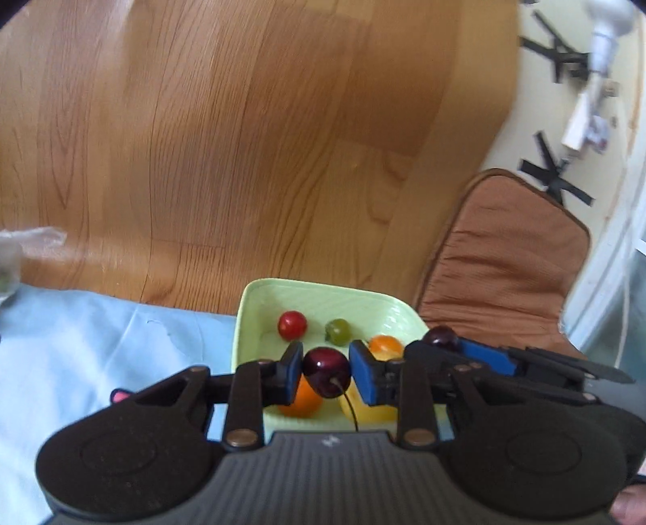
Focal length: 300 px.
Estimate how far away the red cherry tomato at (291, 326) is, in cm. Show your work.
True span ≈ 2.7 cm
Edges: (277, 326), (307, 326)
Span in pixels = 307 - 277 = 30 px
Depth = focal length × true span / span in pixels = 300 × 2.7 / 30 = 27.0 cm
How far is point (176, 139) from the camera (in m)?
0.232
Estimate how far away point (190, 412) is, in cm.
6.8
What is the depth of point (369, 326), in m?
0.311
